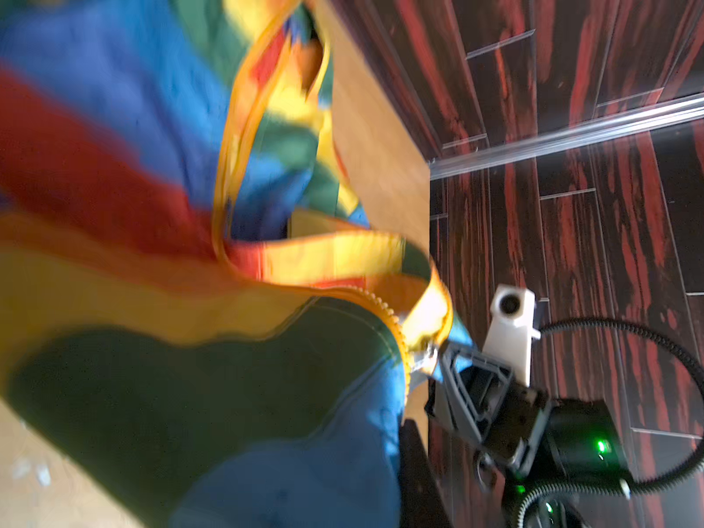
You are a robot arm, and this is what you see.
Q1. Could you estimate how far point (375, 52) is from the camera, in centimeters?
A1. 53.1 cm

Q2. what depth is point (589, 66) at
Use centimeters.
A2. 48.5 cm

Q3. For this image, determine the depth of point (381, 113). Use centimeters.
A3. 55.7 cm

Q4. Work out how far point (564, 185) is from the camera's viewpoint. Use centimeters.
A4. 62.7 cm

Q5. Can you tell if point (130, 64) is more than 40 cm away from the camera? True or false?
A5. false

Q6. Compared with point (256, 175), is point (677, 379) closer to the camera? True or false?
A6. false

Q7. Measure the straight-line distance from point (130, 64) to point (381, 113). Use centimeters.
A7. 43.5 cm

